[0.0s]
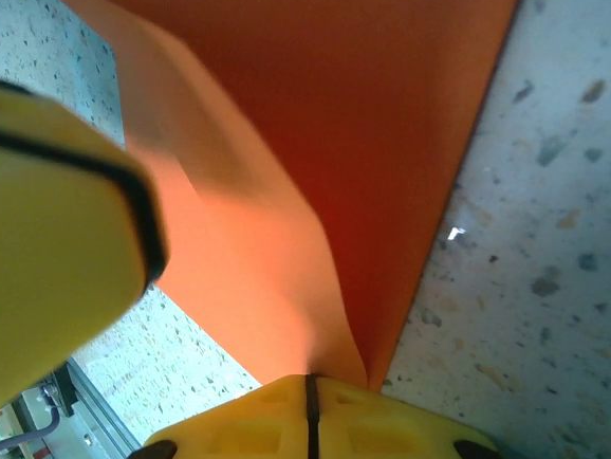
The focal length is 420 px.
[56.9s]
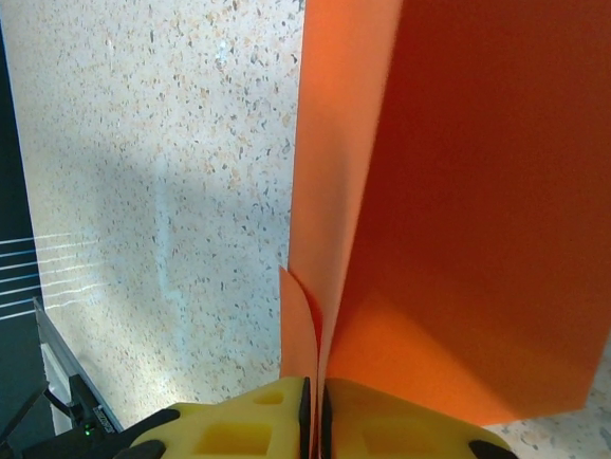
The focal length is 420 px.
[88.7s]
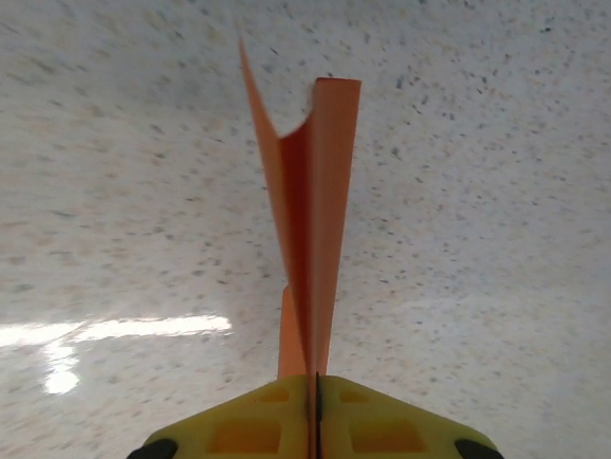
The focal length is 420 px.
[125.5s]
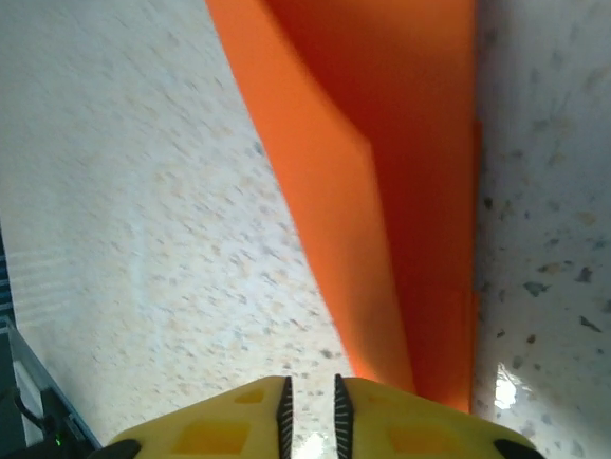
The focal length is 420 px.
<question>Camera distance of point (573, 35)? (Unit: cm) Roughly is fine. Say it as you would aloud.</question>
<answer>eight centimetres</answer>
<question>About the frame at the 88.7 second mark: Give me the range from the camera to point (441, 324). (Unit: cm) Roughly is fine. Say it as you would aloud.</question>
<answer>twenty-four centimetres</answer>
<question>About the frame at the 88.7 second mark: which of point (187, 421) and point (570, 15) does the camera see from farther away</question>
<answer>point (570, 15)</answer>
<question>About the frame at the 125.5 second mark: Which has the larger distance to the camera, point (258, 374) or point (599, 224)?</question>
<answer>point (258, 374)</answer>
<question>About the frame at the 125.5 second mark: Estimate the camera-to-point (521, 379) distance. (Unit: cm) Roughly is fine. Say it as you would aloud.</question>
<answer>nine centimetres</answer>
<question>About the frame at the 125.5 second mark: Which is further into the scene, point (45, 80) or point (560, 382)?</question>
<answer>point (45, 80)</answer>
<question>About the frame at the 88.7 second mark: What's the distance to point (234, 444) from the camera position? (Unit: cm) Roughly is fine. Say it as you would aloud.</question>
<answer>seven centimetres</answer>
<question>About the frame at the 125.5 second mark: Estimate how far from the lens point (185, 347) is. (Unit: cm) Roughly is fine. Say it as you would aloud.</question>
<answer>twenty-one centimetres</answer>
